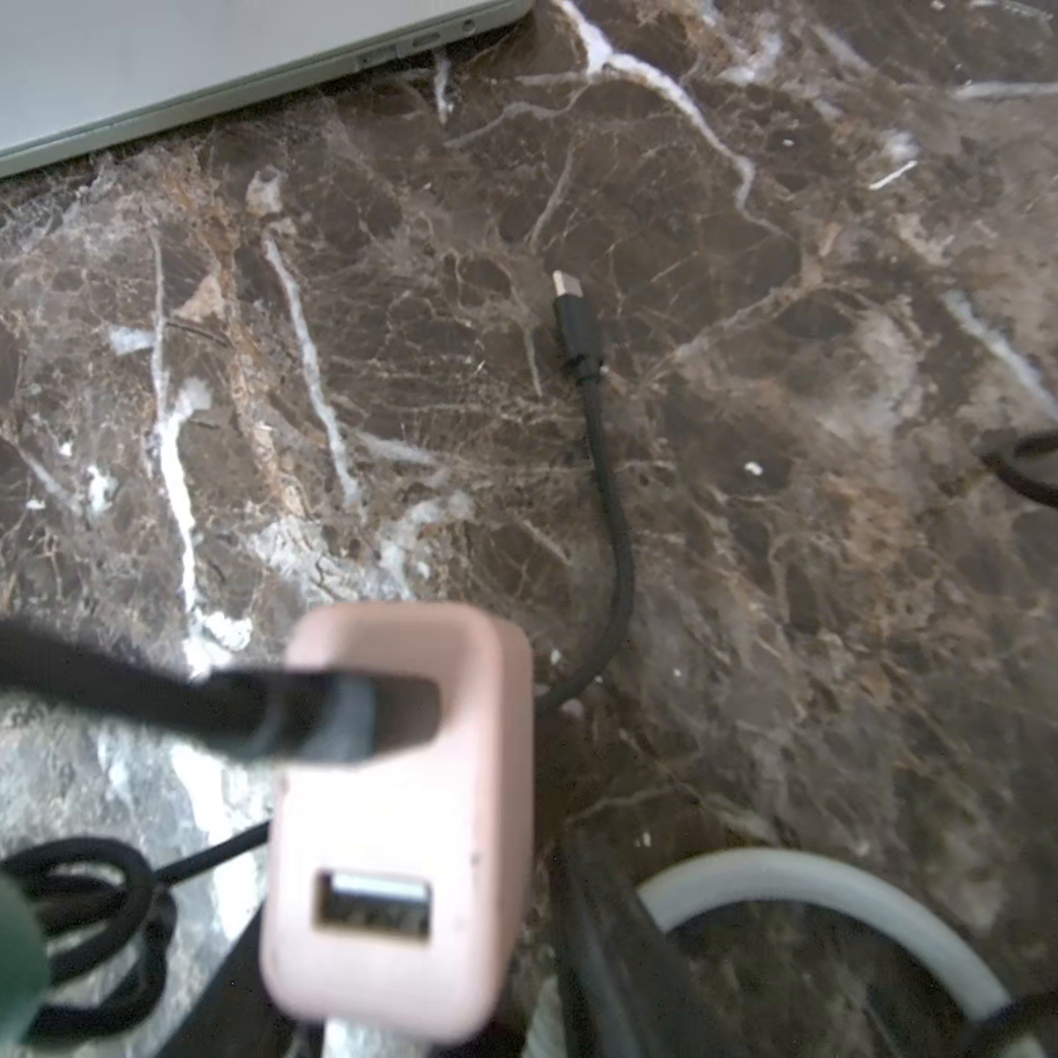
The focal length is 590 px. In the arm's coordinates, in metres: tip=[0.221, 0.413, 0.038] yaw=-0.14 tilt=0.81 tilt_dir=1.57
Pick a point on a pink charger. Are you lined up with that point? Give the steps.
Pink charger: pixel (399, 843)
Spot straight below the gripper: (449, 863)
Gap right in the image ≈ 0.001 m
Gap up in the image ≈ 0.008 m
Image right, in the arm's axes = (cos(yaw), sin(yaw)) = (cos(-0.14), sin(-0.14)) = (0.990, -0.140)
Image up, in the arm's axes = (-sin(yaw), cos(yaw)) = (0.140, 0.990)
Move = gap right · image right + gap up · image up = 0.001 · (0.990, -0.140) + 0.008 · (0.140, 0.990) = (0.002, 0.008) m
Goal = tip + move = (0.221, 0.413) + (0.002, 0.008) = (0.223, 0.421) m
Distance to move = √(0.002² + 0.008²) = 0.008 m
Lined up (within 0.02 m)? 0.008 < 0.02, so yes
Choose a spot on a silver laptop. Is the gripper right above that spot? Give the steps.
Silver laptop: pixel (23, 82)
Spot straight below the gripper: (449, 863)
Gap right in the image ≈ -0.136 m
Gap up in the image ≈ 0.199 m
Image right, in the arm's axes = (cos(yaw), sin(yaw)) = (cos(-0.14), sin(-0.14)) = (0.990, -0.140)
Image up, in the arm's axes = (-sin(yaw), cos(yaw)) = (0.140, 0.990)
Move = gap right · image right + gap up · image up = -0.136 · (0.990, -0.140) + 0.199 · (0.140, 0.990) = (-0.107, 0.216) m
Goal = tip + move = (0.221, 0.413) + (-0.107, 0.216) = (0.114, 0.629) m
Distance to move = √((-0.107)² + 0.216²) = 0.241 m
Lined up (within 0.02 m)? 0.241 ≥ 0.02, so no
